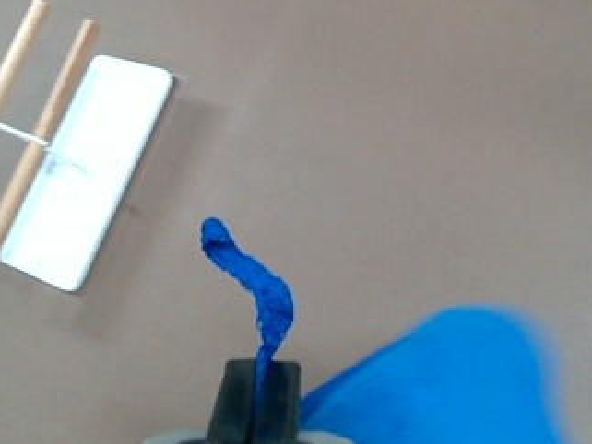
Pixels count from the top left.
<question>Give the 3D distance separating point 434,413 and the towel at 456,417. Use mm. Number only.</question>
<answer>19</answer>
<question>Give the 3D distance separating point 310,81 and point 146,150. Use mm. Number only.</question>
<answer>185</answer>
<question>Give the 3D distance separating point 314,212 and point 369,400. Use mm. Number only.</question>
<answer>446</answer>
<question>Give the 3D distance separating point 281,181 and point 476,188. Use mm. Number only.</question>
<answer>179</answer>
<question>Estimate the extra distance from the camera to the towel at 456,417 compared with point 369,400. Use mm. Number only.</question>
<answer>166</answer>
<question>Does point 310,81 lie beyond 330 mm of the camera? Answer yes or no.</question>
<answer>Yes.</answer>
